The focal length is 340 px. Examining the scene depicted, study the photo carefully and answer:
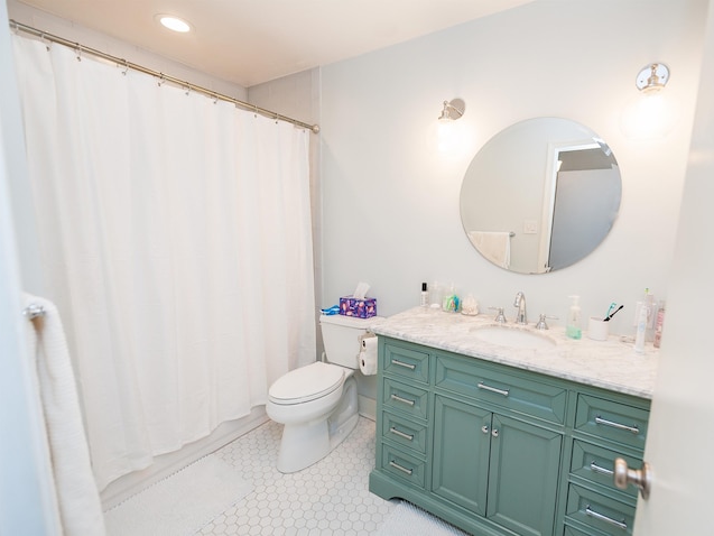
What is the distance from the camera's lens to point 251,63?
2.36 meters

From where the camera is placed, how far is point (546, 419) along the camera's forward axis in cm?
128

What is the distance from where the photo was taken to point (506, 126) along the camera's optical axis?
5.88ft

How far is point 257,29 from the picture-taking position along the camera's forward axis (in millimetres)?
1925

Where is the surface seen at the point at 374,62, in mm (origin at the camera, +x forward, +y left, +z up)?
(2178, -114, 1300)

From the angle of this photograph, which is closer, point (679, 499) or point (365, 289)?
point (679, 499)

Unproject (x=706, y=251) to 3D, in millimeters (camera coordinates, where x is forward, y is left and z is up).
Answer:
(485, -493, 23)

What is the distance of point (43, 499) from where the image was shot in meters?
0.58

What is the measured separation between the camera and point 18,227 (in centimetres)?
64

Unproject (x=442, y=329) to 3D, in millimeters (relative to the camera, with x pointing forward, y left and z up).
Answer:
(1670, -414, -297)

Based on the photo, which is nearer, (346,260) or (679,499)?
(679,499)

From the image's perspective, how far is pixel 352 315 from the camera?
7.64 feet

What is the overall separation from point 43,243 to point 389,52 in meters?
2.04

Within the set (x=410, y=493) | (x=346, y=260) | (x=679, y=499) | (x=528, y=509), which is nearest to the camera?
(x=679, y=499)

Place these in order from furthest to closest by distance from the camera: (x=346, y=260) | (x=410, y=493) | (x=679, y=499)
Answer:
(x=346, y=260), (x=410, y=493), (x=679, y=499)

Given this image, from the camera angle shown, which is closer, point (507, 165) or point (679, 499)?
point (679, 499)

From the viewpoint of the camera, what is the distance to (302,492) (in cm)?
179

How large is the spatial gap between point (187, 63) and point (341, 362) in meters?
2.30

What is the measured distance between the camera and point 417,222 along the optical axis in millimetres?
2140

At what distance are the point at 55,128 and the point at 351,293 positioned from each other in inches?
70.4

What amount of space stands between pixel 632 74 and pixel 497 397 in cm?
149

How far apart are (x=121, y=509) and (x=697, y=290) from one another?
229cm

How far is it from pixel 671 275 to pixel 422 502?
1515 mm
